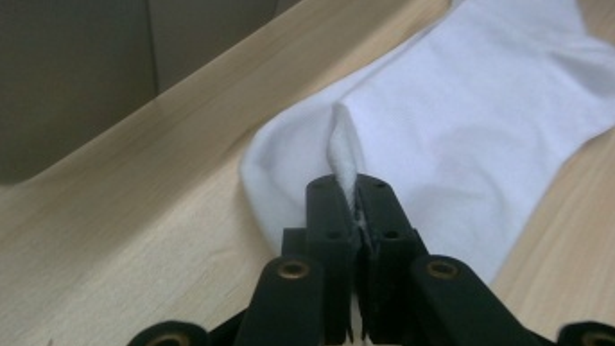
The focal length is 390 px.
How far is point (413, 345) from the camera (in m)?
0.074
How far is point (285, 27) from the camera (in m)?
0.165
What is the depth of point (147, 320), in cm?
11.1
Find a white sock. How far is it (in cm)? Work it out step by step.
Position in the image: (459, 121)
Edge pixels: (384, 60), (522, 224)
Size in pixels = √((522 − 384)² + (224 − 60)²) = 214 px
Actual size ≈ 8.9 cm
Depth = focal length × actual size / size in pixels = 390 × 8.9 / 214 = 16.2 cm
